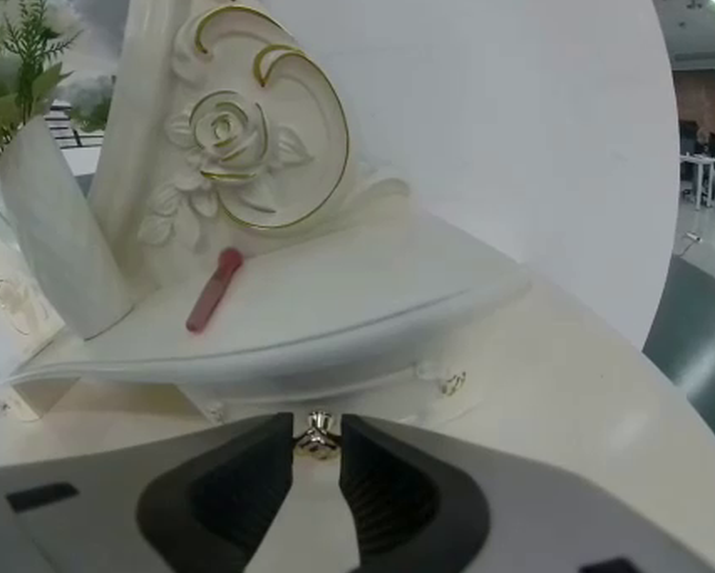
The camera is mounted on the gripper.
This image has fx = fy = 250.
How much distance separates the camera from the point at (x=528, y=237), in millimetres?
250mm.

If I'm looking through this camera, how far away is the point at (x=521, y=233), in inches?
9.8in.

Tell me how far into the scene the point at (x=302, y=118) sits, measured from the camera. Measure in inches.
6.1in.

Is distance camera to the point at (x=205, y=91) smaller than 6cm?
No.

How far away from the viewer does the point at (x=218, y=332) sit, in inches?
3.9in.

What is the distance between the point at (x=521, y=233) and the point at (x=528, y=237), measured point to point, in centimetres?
1.0cm.

